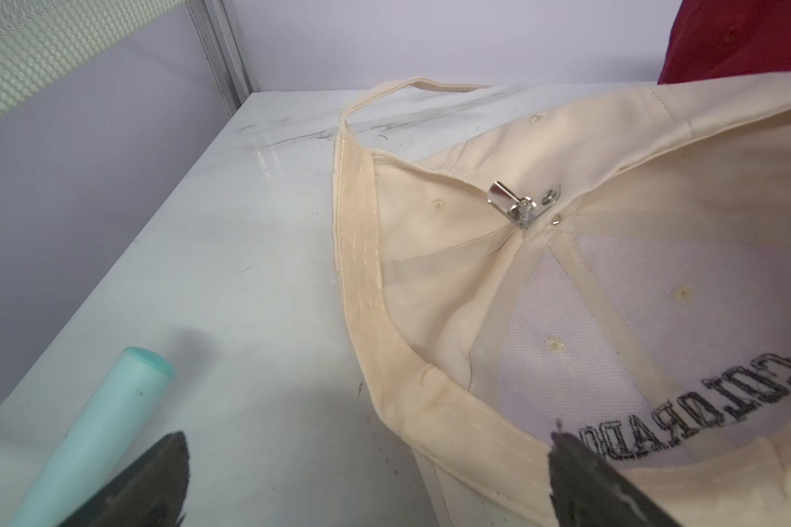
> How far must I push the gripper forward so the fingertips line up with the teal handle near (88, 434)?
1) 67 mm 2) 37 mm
2) 37 mm
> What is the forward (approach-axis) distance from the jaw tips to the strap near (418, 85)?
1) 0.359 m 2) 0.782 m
1) 0.359 m
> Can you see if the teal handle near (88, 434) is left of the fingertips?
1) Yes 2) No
1) Yes
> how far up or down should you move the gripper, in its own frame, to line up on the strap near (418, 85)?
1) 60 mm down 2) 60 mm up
2) 60 mm up
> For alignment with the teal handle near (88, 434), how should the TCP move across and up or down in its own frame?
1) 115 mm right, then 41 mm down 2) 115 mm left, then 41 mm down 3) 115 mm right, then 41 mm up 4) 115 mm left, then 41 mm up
2) 115 mm left, then 41 mm down
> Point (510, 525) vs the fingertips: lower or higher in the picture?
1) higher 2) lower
2) lower
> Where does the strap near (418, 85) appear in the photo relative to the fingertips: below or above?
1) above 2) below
1) above
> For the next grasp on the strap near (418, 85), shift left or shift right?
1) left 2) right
2) right
